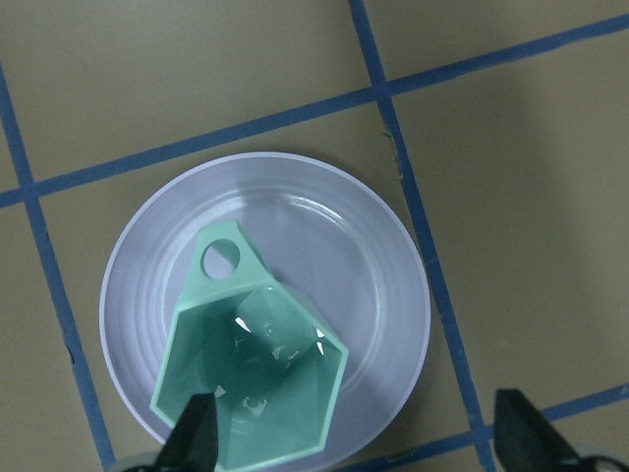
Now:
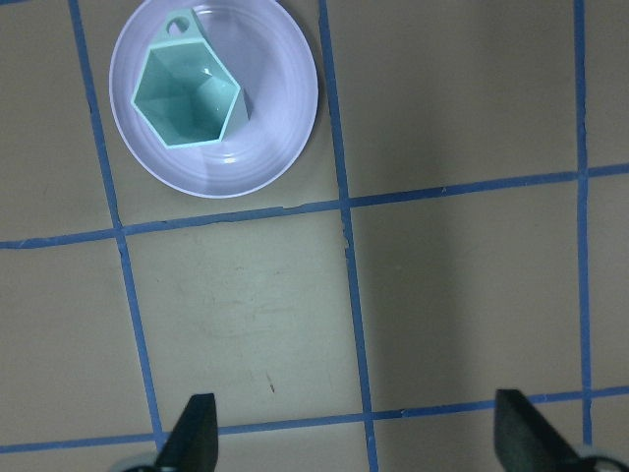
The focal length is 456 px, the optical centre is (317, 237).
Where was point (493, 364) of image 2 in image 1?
out of view
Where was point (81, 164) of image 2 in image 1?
[64, 445]
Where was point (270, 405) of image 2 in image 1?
out of view
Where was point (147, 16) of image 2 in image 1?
[151, 218]
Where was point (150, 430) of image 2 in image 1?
out of view
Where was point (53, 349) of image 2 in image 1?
out of view
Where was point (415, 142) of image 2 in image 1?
[569, 330]
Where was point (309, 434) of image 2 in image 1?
out of view
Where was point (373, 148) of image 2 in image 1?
[511, 350]
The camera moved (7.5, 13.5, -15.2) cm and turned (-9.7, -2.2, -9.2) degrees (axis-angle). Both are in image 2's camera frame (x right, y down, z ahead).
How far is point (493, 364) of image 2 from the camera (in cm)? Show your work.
Match in image 1: out of view, so can't triangulate
Depth by eye ≈ 50.0 cm
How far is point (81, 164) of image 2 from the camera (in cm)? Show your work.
Match in image 1: (64, 445)
Lens distortion: small
With the camera's turn undone = (64, 445) rotated by (9.7, 2.2, 9.2) degrees = (77, 317)
Shift in y = 317 − 164 = 153 px
Pixels from centre = 317 − 237 = 80 px
Depth = (focal length × move down − pixels from centre × move ahead) / shift = (456 × 13.5 − 80 × (-15.2)) / 153 = (6156 − (-1216)) / 153 = 7372 / 153 = 48.2 cm
